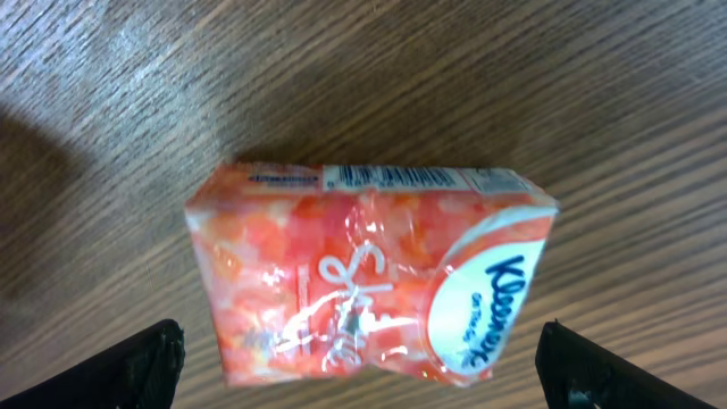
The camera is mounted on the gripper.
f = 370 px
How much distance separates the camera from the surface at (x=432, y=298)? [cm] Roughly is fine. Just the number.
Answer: 8
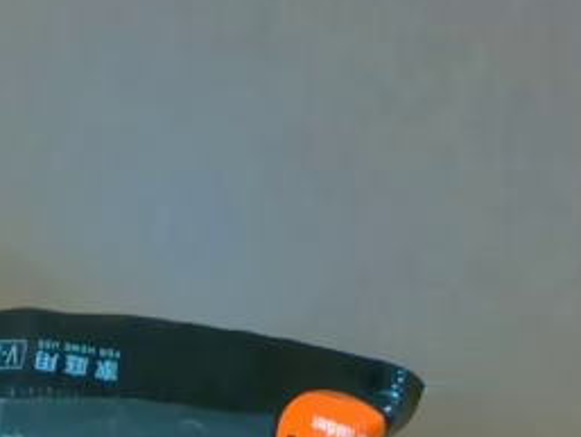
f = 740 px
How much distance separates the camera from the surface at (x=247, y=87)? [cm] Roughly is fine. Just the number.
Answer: 16
